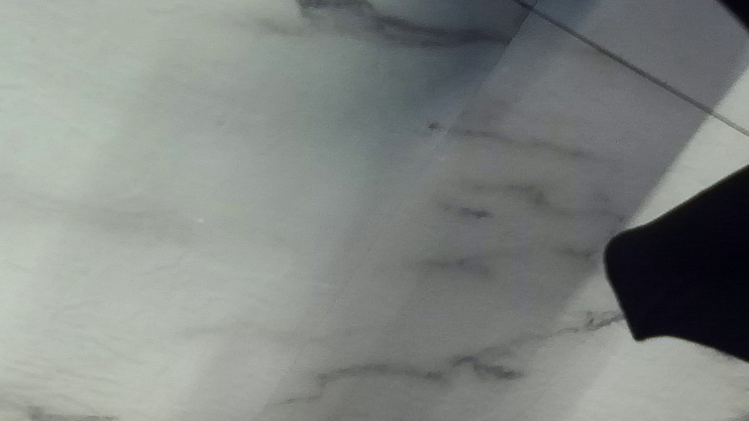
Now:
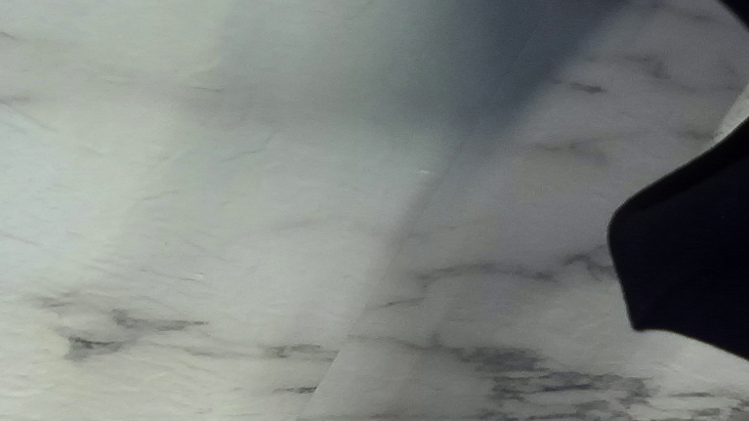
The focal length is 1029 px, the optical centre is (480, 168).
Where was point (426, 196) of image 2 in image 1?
[325, 306]
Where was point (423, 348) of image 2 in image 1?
out of view
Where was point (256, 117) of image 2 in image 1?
[171, 238]
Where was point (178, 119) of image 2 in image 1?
[99, 240]
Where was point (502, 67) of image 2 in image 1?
[397, 196]
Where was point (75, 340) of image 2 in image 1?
out of view
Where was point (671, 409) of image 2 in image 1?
out of view
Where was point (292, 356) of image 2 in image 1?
out of view
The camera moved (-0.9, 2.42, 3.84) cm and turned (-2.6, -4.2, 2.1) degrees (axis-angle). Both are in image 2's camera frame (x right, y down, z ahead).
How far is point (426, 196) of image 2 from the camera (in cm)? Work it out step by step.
Same point in image 1: (325, 306)
Lens distortion: small
Corrected for the turn = (325, 306) rotated by (2.6, 4.2, -2.1) degrees = (406, 262)
Parallax in y = 262 − 196 = 66 px
Pixels from centre = 262 − 168 = 94 px
Depth = (focal length × move down − pixels from centre × move ahead) / parallax = (1029 × 2.42 − 94 × 3.84) / 66 = (2490.18 − 360.96) / 66 = 2129.22 / 66 = 32.3 cm
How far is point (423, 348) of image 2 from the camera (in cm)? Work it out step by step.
Same point in image 1: out of view, so can't triangulate
Estimated depth ≈ 35.8 cm
